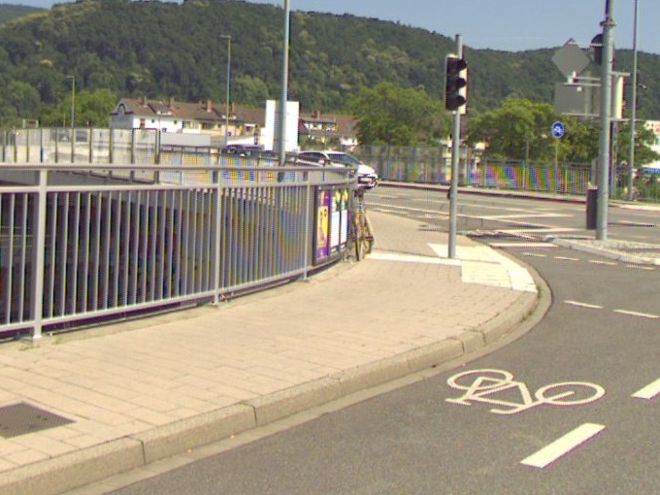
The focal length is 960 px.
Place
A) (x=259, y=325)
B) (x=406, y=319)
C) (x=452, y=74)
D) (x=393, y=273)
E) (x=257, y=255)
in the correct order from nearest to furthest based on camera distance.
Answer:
(x=259, y=325) < (x=406, y=319) < (x=257, y=255) < (x=393, y=273) < (x=452, y=74)

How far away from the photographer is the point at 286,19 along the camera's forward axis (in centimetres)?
2354

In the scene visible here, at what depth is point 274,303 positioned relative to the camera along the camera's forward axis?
9.46 m

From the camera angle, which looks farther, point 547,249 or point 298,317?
point 547,249

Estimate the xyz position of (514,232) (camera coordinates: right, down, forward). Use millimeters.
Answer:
(3737, -337, 21375)

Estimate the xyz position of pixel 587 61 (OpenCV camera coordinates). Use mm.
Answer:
(4725, -3400, 19239)

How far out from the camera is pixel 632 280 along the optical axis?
13.8m

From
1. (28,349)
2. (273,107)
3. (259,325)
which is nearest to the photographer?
(259,325)

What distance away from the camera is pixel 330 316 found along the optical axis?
888 centimetres

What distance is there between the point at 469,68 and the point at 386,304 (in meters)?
7.13

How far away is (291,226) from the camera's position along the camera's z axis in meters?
10.9

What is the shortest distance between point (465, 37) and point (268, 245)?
6760mm

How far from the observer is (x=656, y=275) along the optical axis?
1429 centimetres

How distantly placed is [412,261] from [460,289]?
297 centimetres

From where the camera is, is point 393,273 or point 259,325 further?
point 393,273

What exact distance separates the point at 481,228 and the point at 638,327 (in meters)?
12.1

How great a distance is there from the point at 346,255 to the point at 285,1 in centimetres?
1125

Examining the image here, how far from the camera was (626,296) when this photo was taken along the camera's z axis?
39.7 ft

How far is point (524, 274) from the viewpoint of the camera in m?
13.8

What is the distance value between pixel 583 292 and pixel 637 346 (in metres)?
3.50

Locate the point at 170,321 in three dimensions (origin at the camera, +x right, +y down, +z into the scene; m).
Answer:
(-1.35, 0.61, 8.11)

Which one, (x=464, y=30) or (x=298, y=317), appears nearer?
(x=298, y=317)

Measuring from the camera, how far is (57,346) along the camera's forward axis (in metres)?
43.5
